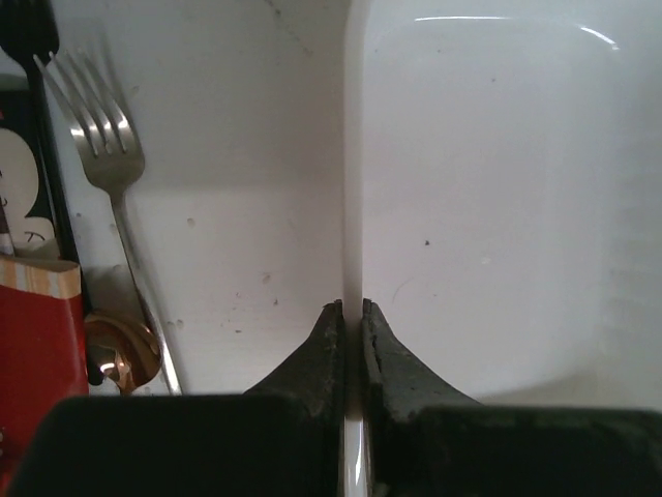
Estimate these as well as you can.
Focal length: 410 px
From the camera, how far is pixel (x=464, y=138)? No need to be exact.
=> About 19 centimeters.
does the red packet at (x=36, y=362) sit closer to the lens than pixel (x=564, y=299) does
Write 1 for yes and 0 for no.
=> 1
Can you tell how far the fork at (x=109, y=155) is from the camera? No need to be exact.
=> About 18 centimeters.
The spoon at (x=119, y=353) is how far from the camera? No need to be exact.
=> About 19 centimeters.
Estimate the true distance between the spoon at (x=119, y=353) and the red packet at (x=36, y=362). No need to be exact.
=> About 4 centimeters.
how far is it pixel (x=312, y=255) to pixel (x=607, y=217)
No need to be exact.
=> About 15 centimeters.
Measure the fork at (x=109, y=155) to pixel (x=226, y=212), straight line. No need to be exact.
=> About 6 centimeters.
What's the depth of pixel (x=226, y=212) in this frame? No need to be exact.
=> About 19 centimeters.
